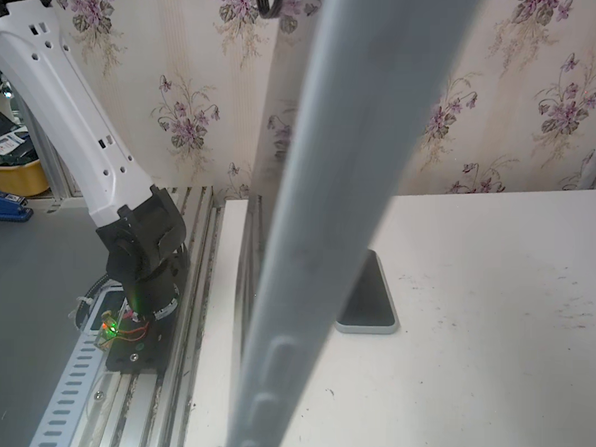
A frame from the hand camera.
Point (251, 82): less than 1600 mm from camera? Return a boolean.
True
Camera distance of point (305, 444)? I need it in millimeters.
~343 mm.
Point (280, 418) is how far from the camera? I need it in millimeters.
~61 mm.
